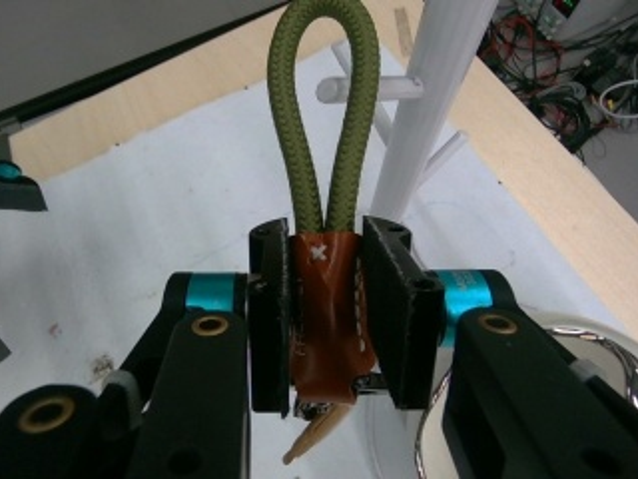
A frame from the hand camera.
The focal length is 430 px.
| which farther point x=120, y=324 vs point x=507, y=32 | Point x=507, y=32. |
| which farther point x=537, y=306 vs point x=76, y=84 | Point x=76, y=84. |
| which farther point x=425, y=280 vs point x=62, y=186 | Point x=62, y=186. |
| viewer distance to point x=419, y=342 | 7.9 centimeters. |
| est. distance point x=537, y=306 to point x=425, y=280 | 27.8 centimeters. |
